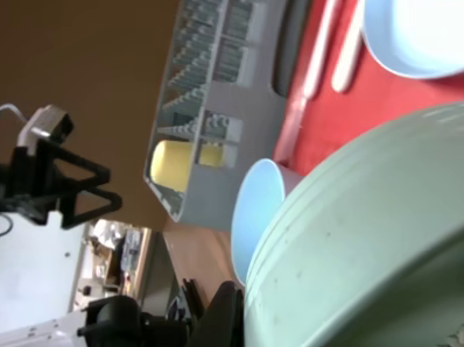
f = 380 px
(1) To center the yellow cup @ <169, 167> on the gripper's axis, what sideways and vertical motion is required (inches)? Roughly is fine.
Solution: Move the gripper 4 in left and 5 in down.
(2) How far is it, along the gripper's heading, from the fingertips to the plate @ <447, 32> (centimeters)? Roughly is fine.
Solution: It's 17 cm.
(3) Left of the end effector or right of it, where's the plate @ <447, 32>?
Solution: Pretty sure it's right.
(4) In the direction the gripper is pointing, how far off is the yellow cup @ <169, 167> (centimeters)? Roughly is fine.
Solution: Still 35 cm.
